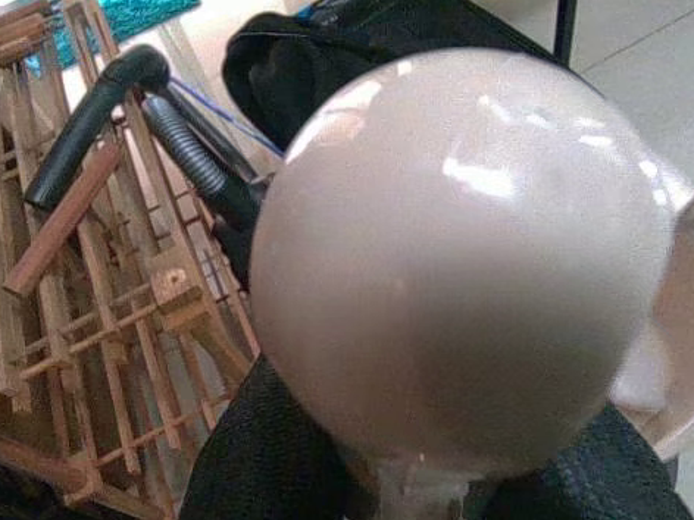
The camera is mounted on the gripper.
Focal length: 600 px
how far is it point column 2, row 253 to point column 334, row 71
In inches, please. No need to be exact. -> 17 inches
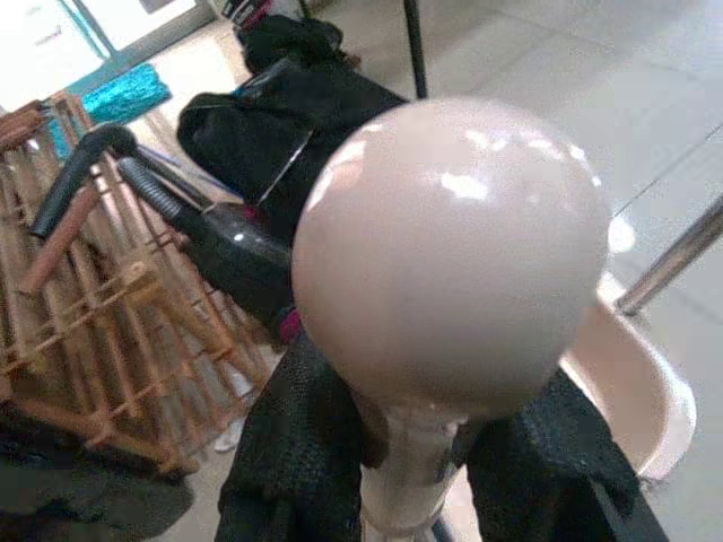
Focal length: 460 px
how far is it point column 229, row 342 to point column 250, row 95
In inches, please. No need to be exact. -> 24 inches
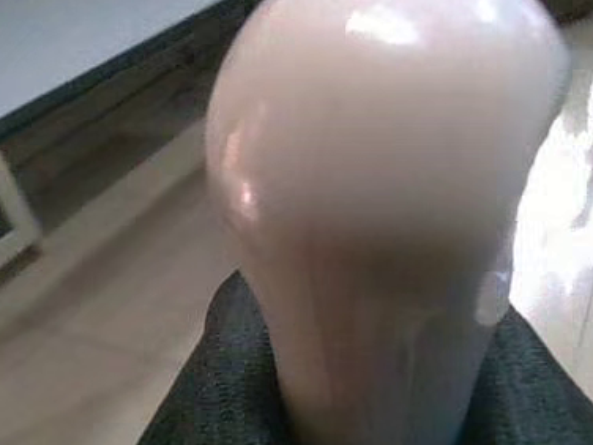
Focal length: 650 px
how far is it point column 574, row 308 to point column 281, row 377
In inches, please. No need to be exact. -> 46 inches
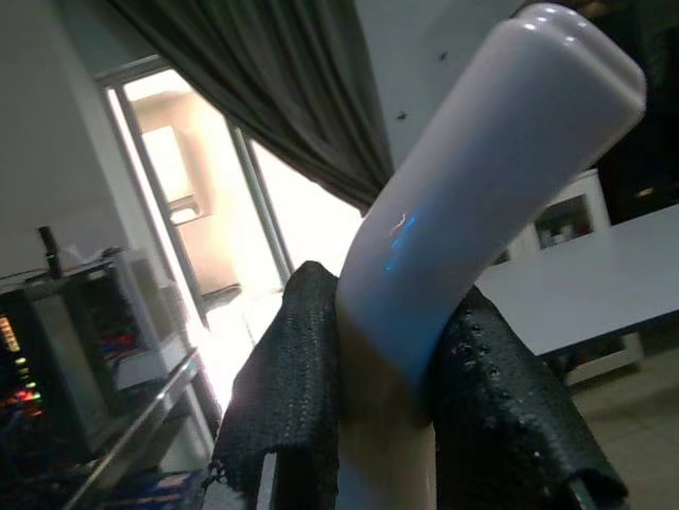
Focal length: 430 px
how far is it point column 62, row 319 to point column 99, row 491
In inches, please. No need to be exact. -> 14 inches
